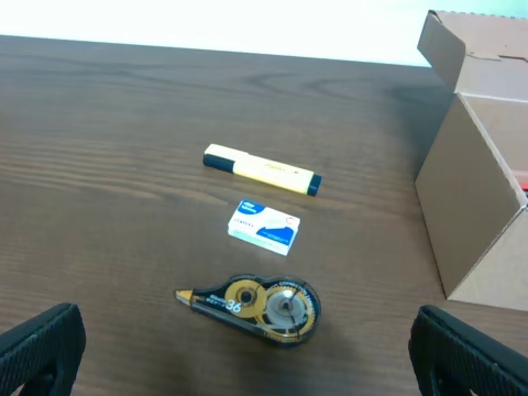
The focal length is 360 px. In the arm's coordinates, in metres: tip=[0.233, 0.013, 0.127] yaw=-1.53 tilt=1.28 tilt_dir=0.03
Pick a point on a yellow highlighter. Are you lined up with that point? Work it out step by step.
Yellow highlighter: pixel (297, 179)
Going straight down, the gripper lands: below the picture
Gap right in the picture ~ 0.056 m
Gap up in the picture ~ 0.212 m
Picture right, in the arm's axes = (cos(yaw), sin(yaw)) = (cos(-1.53), sin(-1.53)) = (0.041, -0.999)
Picture up, in the arm's axes = (-sin(yaw), cos(yaw)) = (0.999, 0.041)
Move = gap right * picture right + gap up * picture up = 0.056 * (0.041, -0.999) + 0.212 * (0.999, 0.041) = (0.214, -0.047) m
Target = tip + move = (0.233, 0.013) + (0.214, -0.047) = (0.447, -0.034) m
Distance to move = sqrt(0.214**2 + (-0.047)**2) = 0.219 m
Lined up (within 0.02 m)? 0.219 >= 0.02, so no
